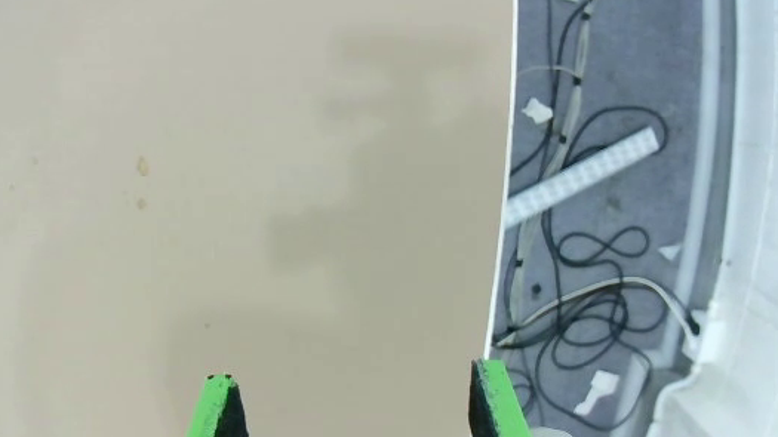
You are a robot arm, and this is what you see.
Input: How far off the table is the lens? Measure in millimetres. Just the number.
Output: 318
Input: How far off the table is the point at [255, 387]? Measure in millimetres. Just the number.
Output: 0
